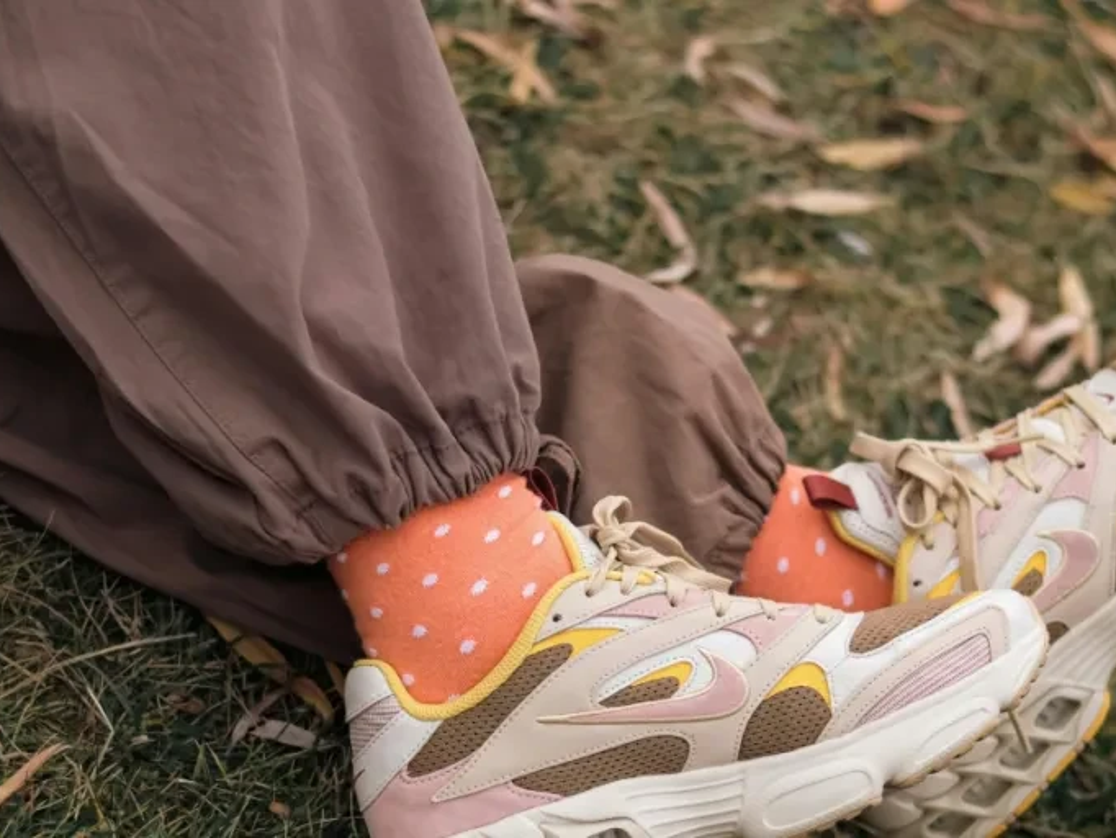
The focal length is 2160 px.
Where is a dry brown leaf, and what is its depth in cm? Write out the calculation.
Position in the image: (827, 202)
Edge pixels: (756, 200), (895, 202)
Apparent size = √((895 - 756)² + (202 - 200)²) = 139 px
Real size ≈ 7.5 cm
Depth = focal length × real size / apparent size = 2160 × 7.5 / 139 = 116.5 cm
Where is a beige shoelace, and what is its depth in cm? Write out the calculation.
Position in the image: (969, 486)
Edge pixels: (899, 503), (1113, 413)
Apparent size = √((1113 - 899)² + (503 - 413)²) = 232 px
Real size ≈ 9.8 cm
Depth = focal length × real size / apparent size = 2160 × 9.8 / 232 = 91.2 cm
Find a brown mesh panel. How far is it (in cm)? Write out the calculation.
Position in the image: (611, 766)
Edge pixels: (517, 784), (689, 748)
Apparent size = √((689 - 517)² + (784 - 748)²) = 176 px
Real size ≈ 6.6 cm
Depth = focal length × real size / apparent size = 2160 × 6.6 / 176 = 81.0 cm
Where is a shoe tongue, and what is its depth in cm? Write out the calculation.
Position in the image: (863, 508)
Edge pixels: (835, 472), (899, 555)
Apparent size = √((899 - 835)² + (555 - 472)²) = 105 px
Real size ≈ 4.5 cm
Depth = focal length × real size / apparent size = 2160 × 4.5 / 105 = 92.6 cm
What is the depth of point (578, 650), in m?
0.813
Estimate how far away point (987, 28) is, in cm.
129.9
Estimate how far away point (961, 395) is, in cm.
110.6
